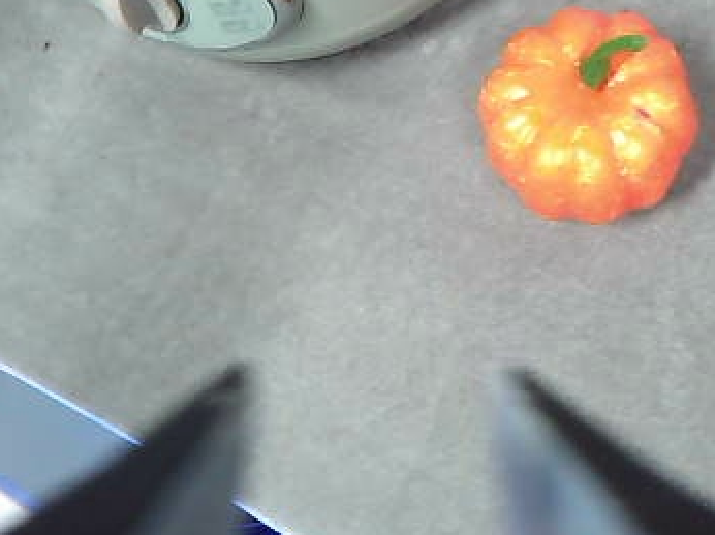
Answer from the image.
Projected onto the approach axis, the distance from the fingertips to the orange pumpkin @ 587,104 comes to 21.4 cm.
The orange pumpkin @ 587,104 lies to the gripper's right.
